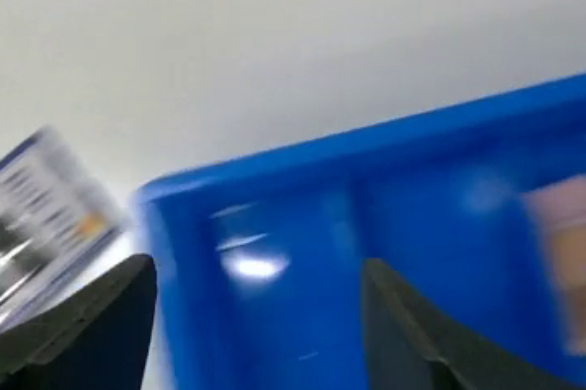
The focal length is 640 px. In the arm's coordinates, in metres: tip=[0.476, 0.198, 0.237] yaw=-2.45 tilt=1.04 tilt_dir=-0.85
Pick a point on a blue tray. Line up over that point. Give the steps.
Blue tray: pixel (430, 132)
Spot straight below the gripper: (294, 287)
Offset right in the picture ≈ 0.063 m
Offset up in the picture ≈ 0.066 m
Picture right, in the arm's axes = (cos(yaw), sin(yaw)) = (cos(-2.45), sin(-2.45)) = (-0.770, -0.638)
Picture up, in the arm's axes = (-sin(yaw), cos(yaw)) = (0.638, -0.770)
Move = offset right * picture right + offset up * picture up = 0.063 * (-0.770, -0.638) + 0.066 * (0.638, -0.770) = (-0.006, -0.091) m
Goal = tip + move = (0.476, 0.198) + (-0.006, -0.091) = (0.470, 0.107) m
Distance to move = sqrt((-0.006)^2 + (-0.091)^2) = 0.091 m
Lined up to begin with (within 0.02 m)? 0.091 >= 0.02, so no
